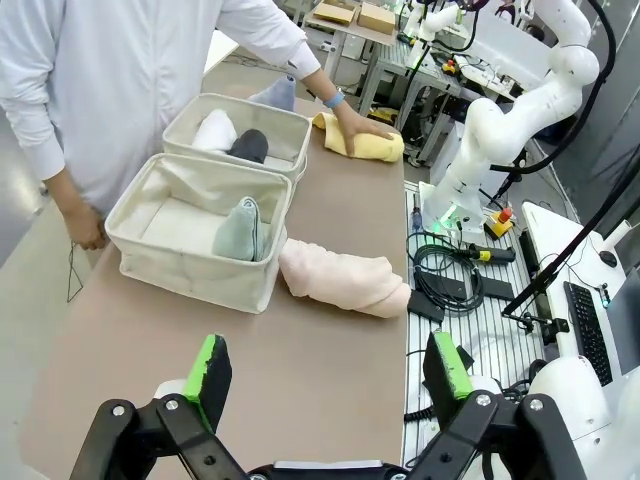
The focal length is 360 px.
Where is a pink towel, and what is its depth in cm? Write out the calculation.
Position in the image: (350, 282)
Edge pixels: (280, 265), (410, 293)
Size in the image = √((410 − 280)² + (293 − 265)²) = 133 px
True size ≈ 23.4 cm
Depth = focal length × true size / size in the image = 360 × 23.4 / 133 = 63.3 cm
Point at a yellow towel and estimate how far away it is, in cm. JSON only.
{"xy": [374, 147], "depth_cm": 96.3}
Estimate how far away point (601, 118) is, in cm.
261.4
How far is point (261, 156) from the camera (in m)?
0.808
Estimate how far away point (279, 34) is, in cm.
73.5
